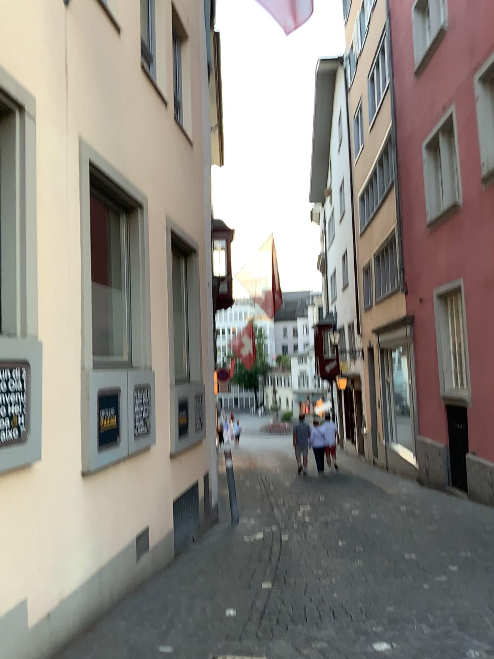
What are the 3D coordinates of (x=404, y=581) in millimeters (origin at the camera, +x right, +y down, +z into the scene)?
(1255, 2060, 4328)

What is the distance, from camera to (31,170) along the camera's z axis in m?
3.28

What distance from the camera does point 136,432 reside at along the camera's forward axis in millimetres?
4844

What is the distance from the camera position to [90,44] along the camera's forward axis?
4332mm

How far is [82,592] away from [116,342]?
196 centimetres

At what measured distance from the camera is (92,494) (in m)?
3.95

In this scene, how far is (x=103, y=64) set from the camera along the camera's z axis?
182 inches

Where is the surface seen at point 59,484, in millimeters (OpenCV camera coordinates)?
(-1196, 1035, 3490)

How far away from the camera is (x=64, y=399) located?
3.57 metres

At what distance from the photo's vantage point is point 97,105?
4.43m

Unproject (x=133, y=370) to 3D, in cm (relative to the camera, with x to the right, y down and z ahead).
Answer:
(-102, 44, 497)

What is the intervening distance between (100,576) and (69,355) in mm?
1706

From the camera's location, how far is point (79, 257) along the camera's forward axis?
12.7 ft

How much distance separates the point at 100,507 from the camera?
13.4 feet

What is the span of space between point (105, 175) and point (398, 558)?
417 cm

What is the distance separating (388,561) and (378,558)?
4.4 inches

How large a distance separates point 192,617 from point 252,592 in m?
0.62
